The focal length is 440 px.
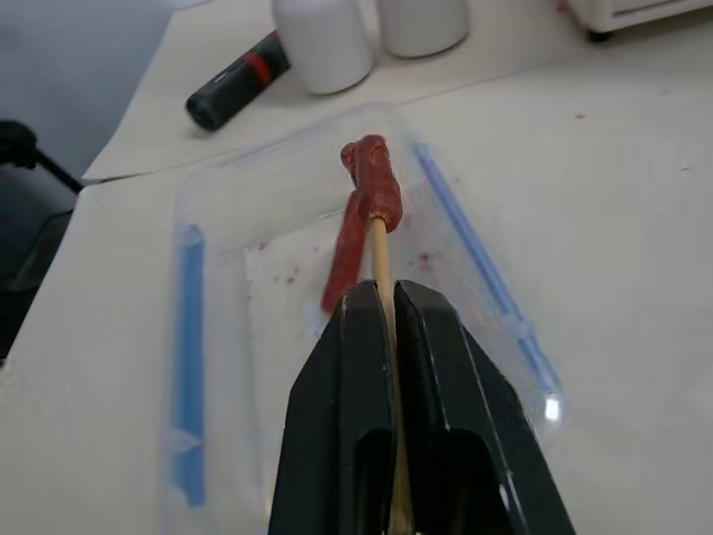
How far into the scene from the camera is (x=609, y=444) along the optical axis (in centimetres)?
17.8

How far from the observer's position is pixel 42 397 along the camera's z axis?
27.7cm

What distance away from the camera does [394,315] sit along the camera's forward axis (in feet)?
0.30

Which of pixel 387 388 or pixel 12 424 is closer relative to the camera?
pixel 387 388

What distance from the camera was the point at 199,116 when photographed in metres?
0.40

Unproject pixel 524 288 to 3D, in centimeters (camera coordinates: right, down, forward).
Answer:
(8.7, 0.9, 22.8)

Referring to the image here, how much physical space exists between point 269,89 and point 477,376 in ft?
1.43

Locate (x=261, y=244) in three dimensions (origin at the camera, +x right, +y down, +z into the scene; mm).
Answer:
(-64, -18, 294)

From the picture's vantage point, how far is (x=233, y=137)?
15.74 inches

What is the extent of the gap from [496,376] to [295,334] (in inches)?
7.39

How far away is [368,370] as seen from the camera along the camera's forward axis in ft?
0.21

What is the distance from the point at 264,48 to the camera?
1.387 feet

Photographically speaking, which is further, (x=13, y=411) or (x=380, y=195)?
(x=13, y=411)

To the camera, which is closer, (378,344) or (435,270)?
(378,344)

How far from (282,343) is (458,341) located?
18.5cm

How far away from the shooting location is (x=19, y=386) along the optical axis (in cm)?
29.1

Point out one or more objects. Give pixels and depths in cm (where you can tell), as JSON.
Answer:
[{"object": "box", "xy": [224, 212]}, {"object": "skewer", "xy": [381, 268], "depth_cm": 10.7}, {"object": "held sausage", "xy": [374, 185], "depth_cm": 13.5}]

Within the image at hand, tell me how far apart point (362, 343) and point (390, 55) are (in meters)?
0.40
